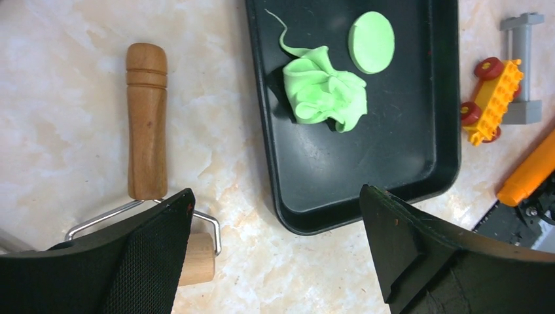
In a left-right mirrored copy of the photo, which side of the round lime-green dumpling wrapper at (370, 34) is the brown wooden handle at (145, 62) on, left or right? right
To start with the rightmost of the two items in the image, which should the arm pick up, the brown wooden handle at (145, 62) or the round lime-green dumpling wrapper at (370, 34)? the round lime-green dumpling wrapper
Does the round lime-green dumpling wrapper at (370, 34) miss out on being the more distant of it and the brown wooden handle at (145, 62) from the lens? no
If something struck the black tray at (398, 154) on its right as seen in the photo, would the black tray at (398, 154) move toward the edge or the middle of the frame? the middle
